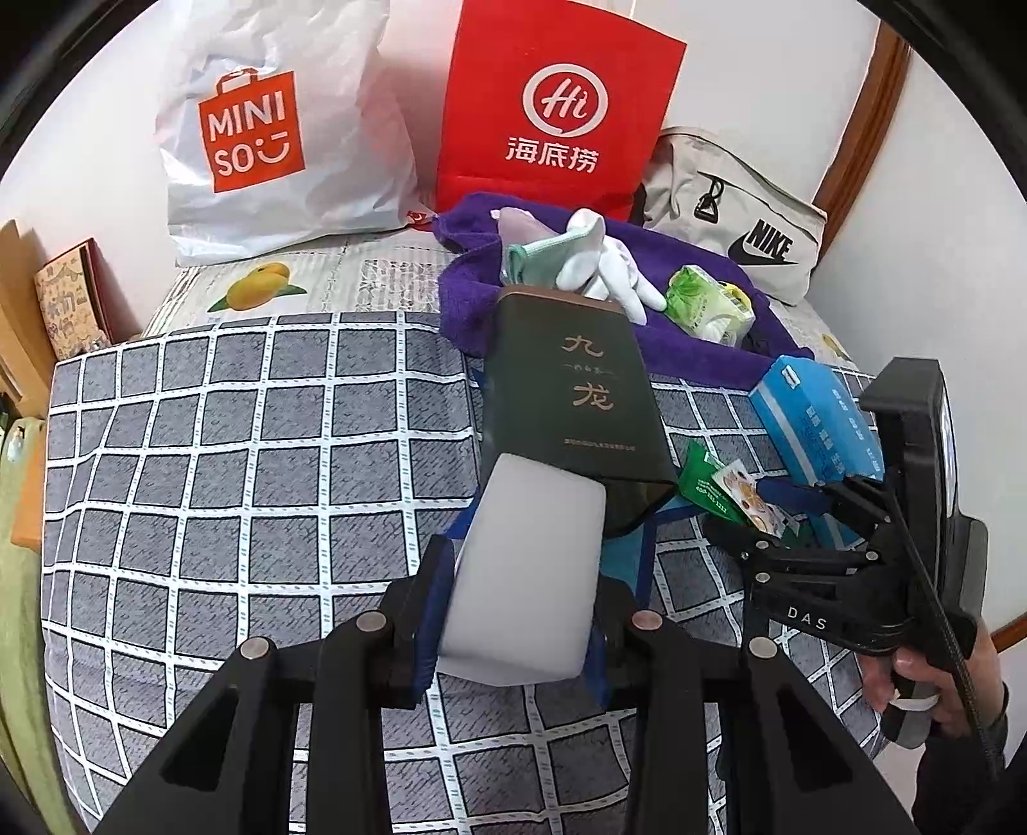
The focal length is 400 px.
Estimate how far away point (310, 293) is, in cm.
26.5
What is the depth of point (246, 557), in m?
0.155
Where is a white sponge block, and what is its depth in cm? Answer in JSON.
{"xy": [527, 572], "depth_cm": 9.3}
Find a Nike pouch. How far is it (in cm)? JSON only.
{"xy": [737, 212], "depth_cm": 36.7}
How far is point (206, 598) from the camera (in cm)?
13.7
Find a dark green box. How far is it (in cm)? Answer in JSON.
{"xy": [571, 385], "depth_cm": 16.8}
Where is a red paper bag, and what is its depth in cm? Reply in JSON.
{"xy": [558, 109], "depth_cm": 27.7}
